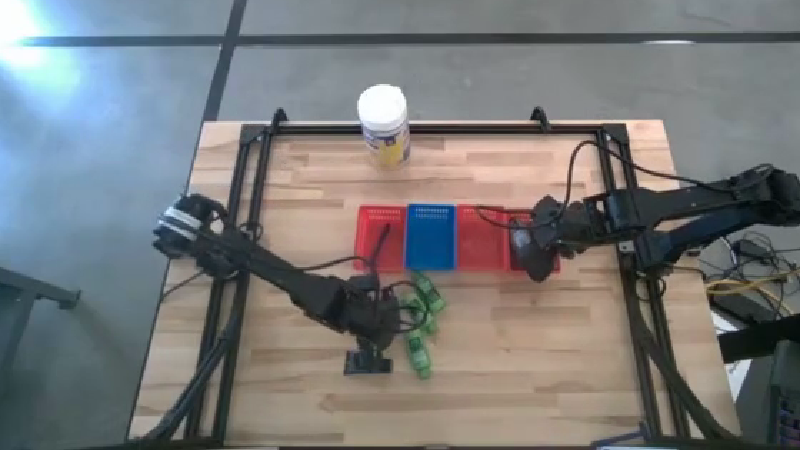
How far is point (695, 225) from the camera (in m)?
0.831
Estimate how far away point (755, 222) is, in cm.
73.2
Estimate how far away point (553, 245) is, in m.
0.842
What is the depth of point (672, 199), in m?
0.693
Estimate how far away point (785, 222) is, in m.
0.691
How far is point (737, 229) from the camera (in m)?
0.777
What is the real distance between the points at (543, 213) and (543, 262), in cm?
11.4
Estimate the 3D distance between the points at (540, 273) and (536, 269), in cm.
1.1
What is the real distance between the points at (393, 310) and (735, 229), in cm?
62.0
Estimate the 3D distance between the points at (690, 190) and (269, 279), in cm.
65.7
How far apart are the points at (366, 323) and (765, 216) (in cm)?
64.6
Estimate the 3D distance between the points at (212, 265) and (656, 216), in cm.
79.2
